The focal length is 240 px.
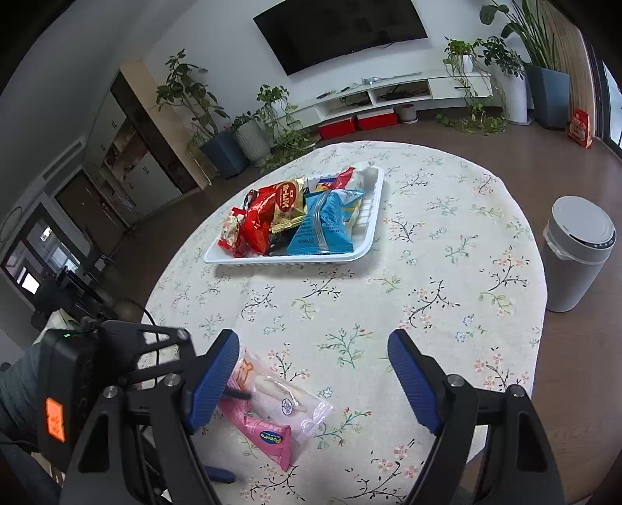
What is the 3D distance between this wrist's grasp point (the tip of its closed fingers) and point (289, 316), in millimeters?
125

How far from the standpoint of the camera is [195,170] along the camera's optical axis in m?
2.762

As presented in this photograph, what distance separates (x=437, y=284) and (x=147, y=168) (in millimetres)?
4117

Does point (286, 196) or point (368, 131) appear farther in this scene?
point (368, 131)

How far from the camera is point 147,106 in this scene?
6.309 ft

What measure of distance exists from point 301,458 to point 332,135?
2.334 m

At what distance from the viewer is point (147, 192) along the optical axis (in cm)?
330.6

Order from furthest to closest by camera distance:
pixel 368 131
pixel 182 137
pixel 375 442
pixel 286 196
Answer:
pixel 182 137 → pixel 368 131 → pixel 286 196 → pixel 375 442

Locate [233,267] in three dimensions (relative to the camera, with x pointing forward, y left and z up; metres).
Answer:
(0.361, 0.123, 0.003)

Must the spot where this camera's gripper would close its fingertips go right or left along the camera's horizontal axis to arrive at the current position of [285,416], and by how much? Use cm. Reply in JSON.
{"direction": "left", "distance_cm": 2.3}

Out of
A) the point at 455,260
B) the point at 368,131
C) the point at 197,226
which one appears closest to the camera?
the point at 455,260

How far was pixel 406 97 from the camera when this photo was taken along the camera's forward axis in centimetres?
146.3

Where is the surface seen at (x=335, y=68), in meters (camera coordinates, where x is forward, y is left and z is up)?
(1.564, -0.210, 1.799)

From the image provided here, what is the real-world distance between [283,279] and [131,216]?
17.871ft

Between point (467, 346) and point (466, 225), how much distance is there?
13.9cm

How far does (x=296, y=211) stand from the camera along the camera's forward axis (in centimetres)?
29.3

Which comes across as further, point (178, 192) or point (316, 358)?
point (178, 192)

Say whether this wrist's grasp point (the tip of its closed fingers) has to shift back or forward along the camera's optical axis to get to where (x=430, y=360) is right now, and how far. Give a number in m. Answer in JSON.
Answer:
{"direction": "back", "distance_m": 0.049}

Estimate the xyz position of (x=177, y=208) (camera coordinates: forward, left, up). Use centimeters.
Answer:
(299.1, 193.9, 89.4)

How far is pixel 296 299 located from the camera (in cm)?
26.3

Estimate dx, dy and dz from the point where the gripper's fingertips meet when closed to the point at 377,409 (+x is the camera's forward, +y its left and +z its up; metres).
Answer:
(0.020, -0.047, -0.066)

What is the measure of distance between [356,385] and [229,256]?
0.952 ft

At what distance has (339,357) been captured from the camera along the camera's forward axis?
19.5 cm

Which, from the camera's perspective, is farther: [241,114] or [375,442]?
[241,114]

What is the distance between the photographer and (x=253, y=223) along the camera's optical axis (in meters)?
0.337

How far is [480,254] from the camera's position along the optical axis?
190 mm

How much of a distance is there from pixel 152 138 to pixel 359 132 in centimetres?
273.8
